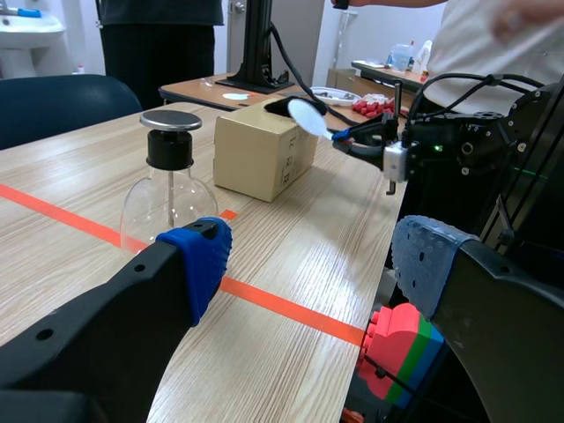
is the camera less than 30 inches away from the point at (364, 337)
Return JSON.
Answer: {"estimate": true}
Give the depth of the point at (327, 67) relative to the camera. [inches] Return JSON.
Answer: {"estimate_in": 139.4}
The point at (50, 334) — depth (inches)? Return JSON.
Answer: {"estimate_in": 2.6}
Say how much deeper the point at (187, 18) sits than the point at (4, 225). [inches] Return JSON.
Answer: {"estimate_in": 32.9}
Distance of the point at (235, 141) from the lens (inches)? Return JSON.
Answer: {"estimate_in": 18.9}
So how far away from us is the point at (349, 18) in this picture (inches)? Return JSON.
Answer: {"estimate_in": 132.4}
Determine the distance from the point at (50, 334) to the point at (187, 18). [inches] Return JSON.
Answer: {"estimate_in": 55.0}
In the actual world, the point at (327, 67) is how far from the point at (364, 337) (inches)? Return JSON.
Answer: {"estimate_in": 143.8}
